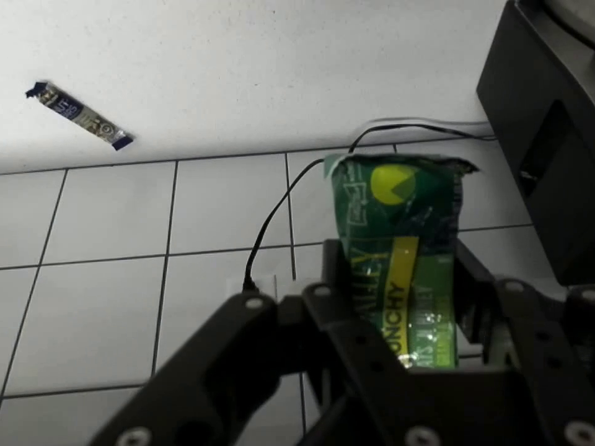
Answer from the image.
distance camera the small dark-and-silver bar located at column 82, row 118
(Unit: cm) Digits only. 73.2
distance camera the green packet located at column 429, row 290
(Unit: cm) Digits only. 14.5
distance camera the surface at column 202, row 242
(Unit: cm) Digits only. 74.7
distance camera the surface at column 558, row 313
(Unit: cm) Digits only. 12.2
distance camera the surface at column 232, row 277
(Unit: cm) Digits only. 71.0
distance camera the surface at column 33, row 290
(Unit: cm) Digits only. 71.1
